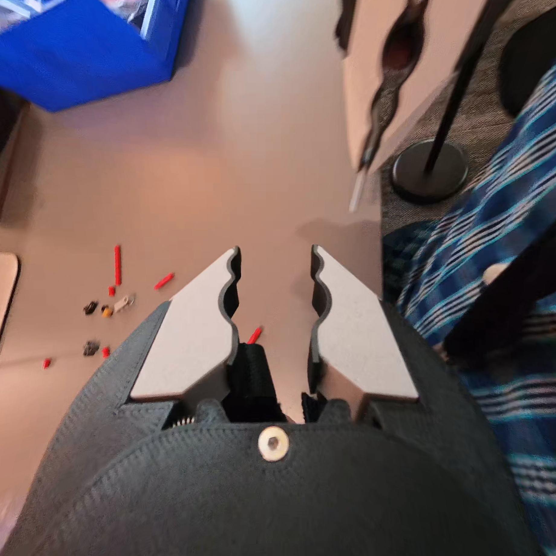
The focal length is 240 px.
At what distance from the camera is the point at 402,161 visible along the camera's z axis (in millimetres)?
876

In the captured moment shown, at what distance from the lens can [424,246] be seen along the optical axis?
0.631 ft

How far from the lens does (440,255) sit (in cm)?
15.4

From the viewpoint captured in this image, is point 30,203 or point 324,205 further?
point 30,203

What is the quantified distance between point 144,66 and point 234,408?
388mm

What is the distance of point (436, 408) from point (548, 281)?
0.202 feet

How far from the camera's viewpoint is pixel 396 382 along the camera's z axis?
0.214 feet

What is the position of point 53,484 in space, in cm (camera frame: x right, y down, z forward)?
(-4.3, 4.0, 4.7)

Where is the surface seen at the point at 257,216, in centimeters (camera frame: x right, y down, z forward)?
(-2.0, -5.8, 22.9)

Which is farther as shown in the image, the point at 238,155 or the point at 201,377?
the point at 238,155

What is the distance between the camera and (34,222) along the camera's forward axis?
360 millimetres

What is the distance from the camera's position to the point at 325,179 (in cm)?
21.2

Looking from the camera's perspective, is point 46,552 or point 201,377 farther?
point 201,377

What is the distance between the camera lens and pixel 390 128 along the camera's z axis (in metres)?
0.149

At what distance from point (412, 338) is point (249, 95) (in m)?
0.291

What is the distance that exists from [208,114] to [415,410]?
0.327 meters

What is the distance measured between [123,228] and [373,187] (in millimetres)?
280

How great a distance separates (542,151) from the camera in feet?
0.322

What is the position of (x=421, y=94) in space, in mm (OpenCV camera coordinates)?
(82, -105, 139)

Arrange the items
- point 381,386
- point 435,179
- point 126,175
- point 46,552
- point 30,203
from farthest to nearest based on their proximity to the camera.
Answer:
point 435,179
point 30,203
point 126,175
point 381,386
point 46,552

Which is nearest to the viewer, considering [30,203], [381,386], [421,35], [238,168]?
[381,386]

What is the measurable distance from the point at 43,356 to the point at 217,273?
1.115ft

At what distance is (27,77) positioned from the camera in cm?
32.5
